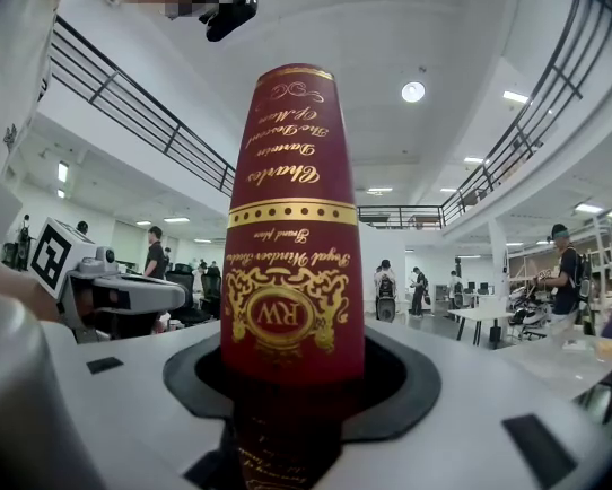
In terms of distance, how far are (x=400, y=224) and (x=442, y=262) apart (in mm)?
2339

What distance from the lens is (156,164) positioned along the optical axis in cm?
196.6

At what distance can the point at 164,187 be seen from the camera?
2.275 metres

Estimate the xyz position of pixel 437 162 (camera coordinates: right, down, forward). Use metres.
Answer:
(5.260, -3.207, 5.356)

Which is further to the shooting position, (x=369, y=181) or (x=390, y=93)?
(x=369, y=181)

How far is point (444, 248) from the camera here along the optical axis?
558.6 cm

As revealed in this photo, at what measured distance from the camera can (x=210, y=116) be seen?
3046 mm

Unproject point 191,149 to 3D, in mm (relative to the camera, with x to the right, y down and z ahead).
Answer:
(-2336, -1925, 2750)

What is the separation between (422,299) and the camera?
4.862 metres

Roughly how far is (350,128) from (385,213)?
3.260 meters

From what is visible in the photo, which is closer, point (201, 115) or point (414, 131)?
point (201, 115)

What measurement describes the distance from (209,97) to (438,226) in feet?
25.435

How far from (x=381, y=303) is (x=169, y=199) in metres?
4.958

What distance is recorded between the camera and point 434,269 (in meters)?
5.547

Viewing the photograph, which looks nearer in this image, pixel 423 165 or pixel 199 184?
pixel 199 184

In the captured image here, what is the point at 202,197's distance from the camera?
117.32 inches

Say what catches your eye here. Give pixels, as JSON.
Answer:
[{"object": "book", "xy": [293, 251]}]

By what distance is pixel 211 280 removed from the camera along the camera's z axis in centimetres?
289.4
